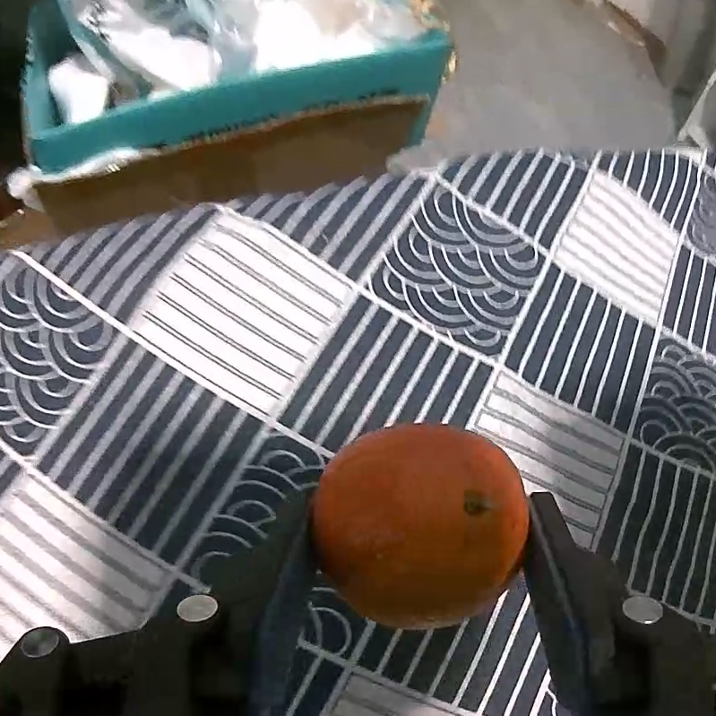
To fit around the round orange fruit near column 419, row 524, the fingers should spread 41 mm.
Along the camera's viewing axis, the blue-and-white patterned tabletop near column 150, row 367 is 212 mm out.
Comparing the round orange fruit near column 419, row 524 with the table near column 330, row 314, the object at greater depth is the table.
